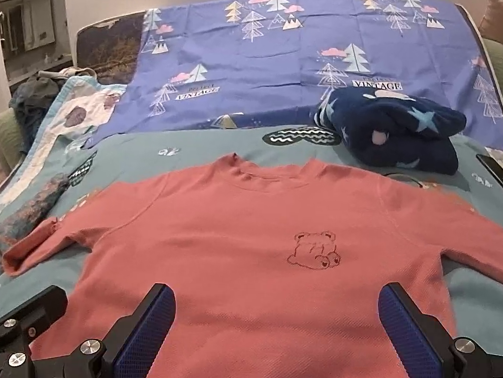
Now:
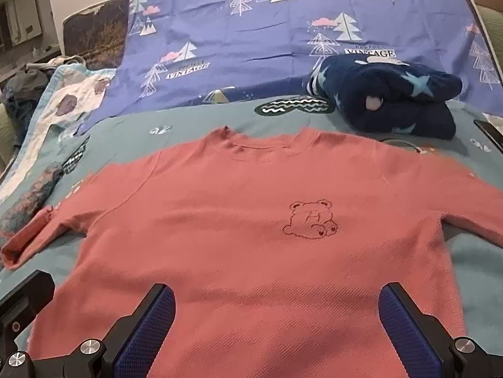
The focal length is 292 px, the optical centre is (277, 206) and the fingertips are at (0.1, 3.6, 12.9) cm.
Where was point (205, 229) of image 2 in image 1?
[210, 254]
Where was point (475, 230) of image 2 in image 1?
[473, 265]
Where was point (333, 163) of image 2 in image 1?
[338, 195]
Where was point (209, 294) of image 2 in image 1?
[213, 318]
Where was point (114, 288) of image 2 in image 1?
[117, 305]
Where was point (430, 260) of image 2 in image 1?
[429, 293]
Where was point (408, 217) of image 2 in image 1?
[409, 251]
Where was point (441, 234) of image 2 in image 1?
[440, 269]
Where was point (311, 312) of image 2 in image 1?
[312, 339]
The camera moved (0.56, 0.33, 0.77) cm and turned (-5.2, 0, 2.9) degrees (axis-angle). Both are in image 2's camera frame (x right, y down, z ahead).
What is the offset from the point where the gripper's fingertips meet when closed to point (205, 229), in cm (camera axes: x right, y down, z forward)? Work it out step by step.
In image 1: (210, 254)
Lens distortion: small
Corrected for the turn = (210, 254) rotated by (5.2, 0, -2.9) degrees = (213, 230)
Shift in x = 213 - 205 = 8 px, too small to triangulate
Estimated depth ≈ 27.1 cm
Right of the camera ≈ -6.9 cm
Down from the camera ≈ 2.2 cm
Offset = (right, down, depth) - fingertips = (-6.9, 2.2, 27.1) - (0.1, 3.6, 12.9) = (-7.0, -1.4, 14.2) cm
Between the fingers? no
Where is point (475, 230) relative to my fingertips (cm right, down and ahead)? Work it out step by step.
In image 1: (473, 265)
Lens distortion: too large to triangulate
Estimated depth ≈ 23.2 cm
Right of the camera ≈ 18.9 cm
Down from the camera ≈ 2.3 cm
Offset = (right, down, depth) - fingertips = (18.9, 2.3, 23.2) - (0.1, 3.6, 12.9) = (18.8, -1.3, 10.3) cm
Between the fingers? no
